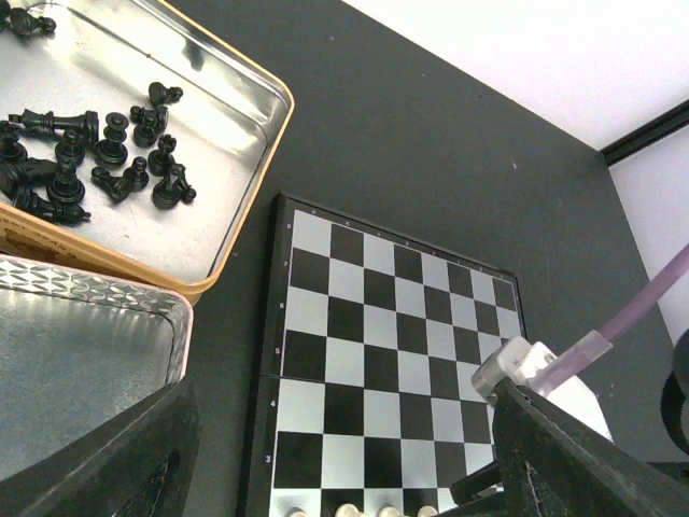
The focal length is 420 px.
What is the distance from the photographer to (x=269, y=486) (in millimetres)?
242

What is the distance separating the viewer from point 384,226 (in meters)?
0.395

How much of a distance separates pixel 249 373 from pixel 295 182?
16.4 centimetres

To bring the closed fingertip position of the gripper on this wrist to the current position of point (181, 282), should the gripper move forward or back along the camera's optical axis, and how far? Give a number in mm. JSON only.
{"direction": "forward", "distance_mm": 124}

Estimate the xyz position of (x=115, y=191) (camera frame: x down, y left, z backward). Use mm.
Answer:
(-45, 146, -265)

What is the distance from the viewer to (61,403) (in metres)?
0.216

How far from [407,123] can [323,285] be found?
0.259 m

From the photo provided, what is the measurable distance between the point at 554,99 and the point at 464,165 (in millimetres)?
323

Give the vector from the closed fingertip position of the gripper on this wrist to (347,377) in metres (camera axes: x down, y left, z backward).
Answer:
(0.048, 0.000, -0.200)

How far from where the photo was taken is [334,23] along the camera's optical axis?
0.483 metres

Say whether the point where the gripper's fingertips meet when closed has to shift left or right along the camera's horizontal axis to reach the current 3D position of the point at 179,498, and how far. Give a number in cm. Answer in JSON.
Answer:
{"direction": "left", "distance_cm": 3.5}

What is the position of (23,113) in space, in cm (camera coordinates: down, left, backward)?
(-8.8, 19.1, -24.7)

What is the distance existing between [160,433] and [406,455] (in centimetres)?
25.6

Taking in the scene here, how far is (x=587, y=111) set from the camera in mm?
736

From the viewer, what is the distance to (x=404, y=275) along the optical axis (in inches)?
14.32

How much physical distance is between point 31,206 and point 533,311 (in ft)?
1.517

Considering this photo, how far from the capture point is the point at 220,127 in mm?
335

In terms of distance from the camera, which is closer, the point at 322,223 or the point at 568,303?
the point at 322,223

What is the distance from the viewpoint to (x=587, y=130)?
2.558ft

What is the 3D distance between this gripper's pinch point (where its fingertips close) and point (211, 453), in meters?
0.186

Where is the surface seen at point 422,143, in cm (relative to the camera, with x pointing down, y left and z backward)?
(-13.5, -8.7, -48.2)

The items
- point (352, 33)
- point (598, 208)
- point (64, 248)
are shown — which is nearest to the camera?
point (64, 248)

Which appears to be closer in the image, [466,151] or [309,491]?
[309,491]

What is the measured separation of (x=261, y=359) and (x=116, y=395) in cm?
8.3

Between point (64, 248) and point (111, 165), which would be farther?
point (111, 165)

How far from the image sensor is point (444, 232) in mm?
440

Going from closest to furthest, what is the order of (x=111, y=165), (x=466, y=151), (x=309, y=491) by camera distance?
1. (x=309, y=491)
2. (x=111, y=165)
3. (x=466, y=151)
